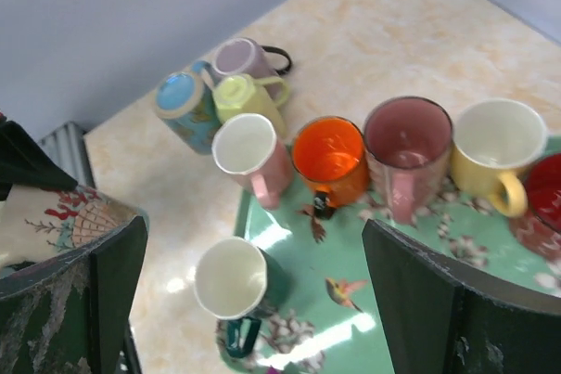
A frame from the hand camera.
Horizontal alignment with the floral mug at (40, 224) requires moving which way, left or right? Hmm, left.
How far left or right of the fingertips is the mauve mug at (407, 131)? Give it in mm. Should be 163 mm right.
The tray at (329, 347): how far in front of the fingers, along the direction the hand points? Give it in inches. Close to 1.5 in.
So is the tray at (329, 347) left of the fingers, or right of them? Should be right.
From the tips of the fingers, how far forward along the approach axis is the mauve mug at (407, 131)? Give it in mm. 216 mm from the fingertips.
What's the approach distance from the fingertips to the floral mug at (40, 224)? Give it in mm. Approx. 97 mm.
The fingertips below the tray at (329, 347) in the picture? No.
